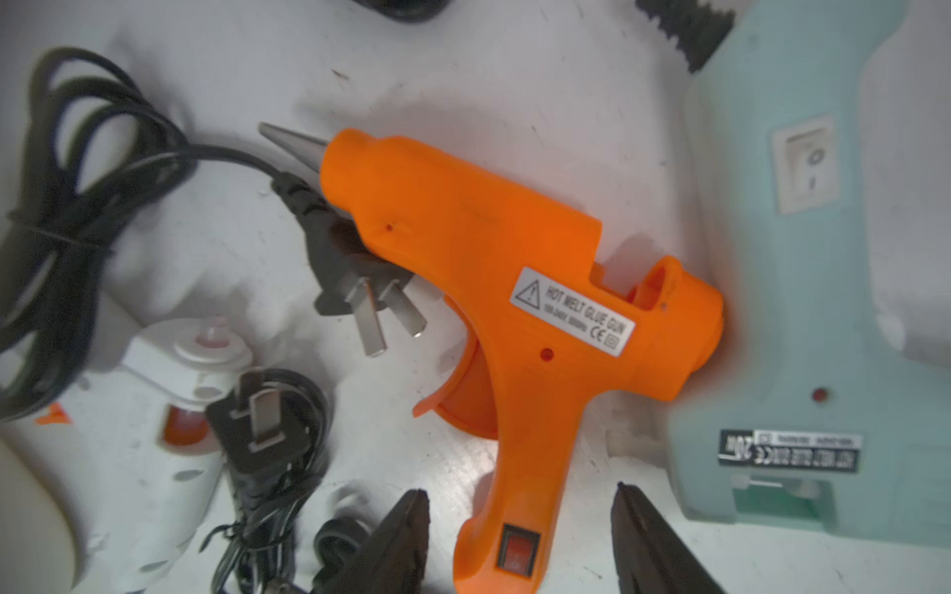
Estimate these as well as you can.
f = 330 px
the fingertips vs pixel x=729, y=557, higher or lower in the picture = higher
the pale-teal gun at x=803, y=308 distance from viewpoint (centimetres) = 7.2
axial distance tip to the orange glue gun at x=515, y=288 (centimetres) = 0.7
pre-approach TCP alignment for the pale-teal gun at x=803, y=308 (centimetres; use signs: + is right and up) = (6.4, 5.5)
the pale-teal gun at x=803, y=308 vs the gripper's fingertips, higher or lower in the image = higher
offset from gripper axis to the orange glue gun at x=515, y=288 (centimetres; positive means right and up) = (0.2, 5.7)
